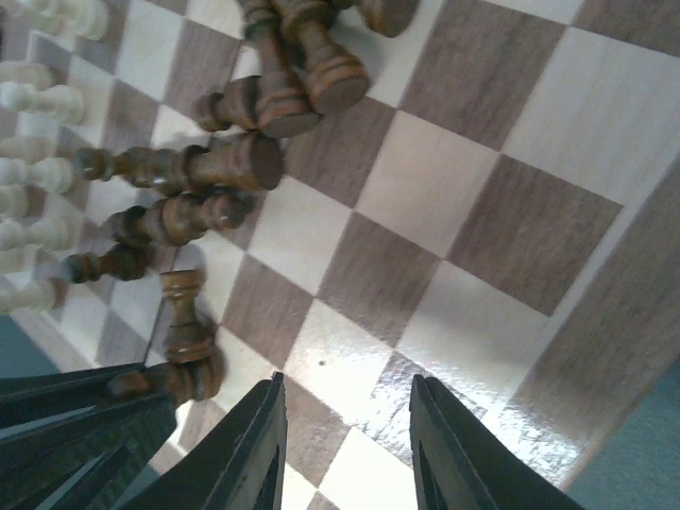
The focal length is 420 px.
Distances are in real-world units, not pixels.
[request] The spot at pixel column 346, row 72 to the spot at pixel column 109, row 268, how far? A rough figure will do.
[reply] 114 millimetres
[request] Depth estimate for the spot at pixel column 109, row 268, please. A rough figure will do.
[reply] 156 millimetres
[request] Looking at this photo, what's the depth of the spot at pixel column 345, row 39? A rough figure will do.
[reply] 117 millimetres
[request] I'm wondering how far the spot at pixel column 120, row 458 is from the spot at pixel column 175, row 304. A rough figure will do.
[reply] 50 millimetres
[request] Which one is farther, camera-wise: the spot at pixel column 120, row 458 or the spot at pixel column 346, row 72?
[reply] the spot at pixel column 120, row 458
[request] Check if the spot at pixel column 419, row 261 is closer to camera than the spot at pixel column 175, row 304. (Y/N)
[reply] Y
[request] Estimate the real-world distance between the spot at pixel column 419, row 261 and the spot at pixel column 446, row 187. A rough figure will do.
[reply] 21 millimetres
